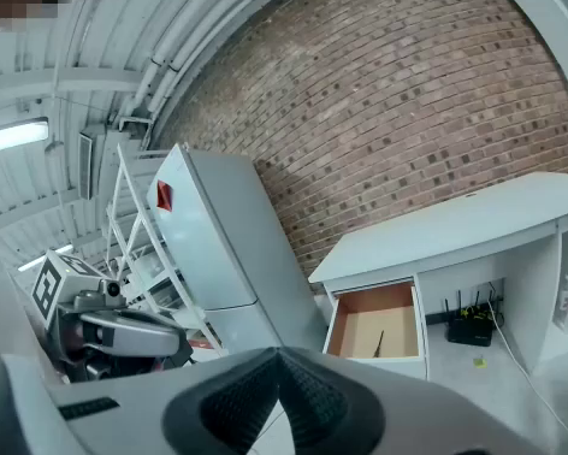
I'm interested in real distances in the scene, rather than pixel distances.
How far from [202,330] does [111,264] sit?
2891mm

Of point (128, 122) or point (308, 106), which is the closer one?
point (308, 106)

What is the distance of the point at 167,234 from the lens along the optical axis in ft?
3.25

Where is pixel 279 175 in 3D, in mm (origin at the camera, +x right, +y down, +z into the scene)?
(-28, -367, 1265)

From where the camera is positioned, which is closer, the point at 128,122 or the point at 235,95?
the point at 235,95

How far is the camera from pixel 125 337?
0.363ft

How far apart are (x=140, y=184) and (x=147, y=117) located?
95.3 cm

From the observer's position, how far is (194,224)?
2.779ft

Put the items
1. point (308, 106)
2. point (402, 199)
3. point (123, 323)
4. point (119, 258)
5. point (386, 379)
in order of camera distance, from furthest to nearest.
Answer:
point (119, 258) > point (308, 106) > point (402, 199) > point (123, 323) > point (386, 379)

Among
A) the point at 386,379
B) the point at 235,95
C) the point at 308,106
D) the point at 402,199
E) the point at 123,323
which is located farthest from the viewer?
the point at 235,95

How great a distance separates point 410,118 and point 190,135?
1769mm

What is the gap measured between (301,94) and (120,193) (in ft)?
5.54

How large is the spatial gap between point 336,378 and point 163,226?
1219mm

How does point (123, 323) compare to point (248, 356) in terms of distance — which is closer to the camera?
point (248, 356)

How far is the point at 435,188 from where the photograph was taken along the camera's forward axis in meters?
0.83

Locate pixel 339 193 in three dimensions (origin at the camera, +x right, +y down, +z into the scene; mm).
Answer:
(343, -215, 1101)

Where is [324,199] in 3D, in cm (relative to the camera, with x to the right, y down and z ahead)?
(25.7, -18.3, 115.6)

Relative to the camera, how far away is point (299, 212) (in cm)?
126.1

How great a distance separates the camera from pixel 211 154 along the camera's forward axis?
0.96 metres

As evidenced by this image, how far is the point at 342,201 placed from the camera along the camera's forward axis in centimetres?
110.5

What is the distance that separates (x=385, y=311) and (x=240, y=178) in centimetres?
103.4

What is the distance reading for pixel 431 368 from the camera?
0.62 metres

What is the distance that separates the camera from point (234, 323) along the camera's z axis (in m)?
0.92
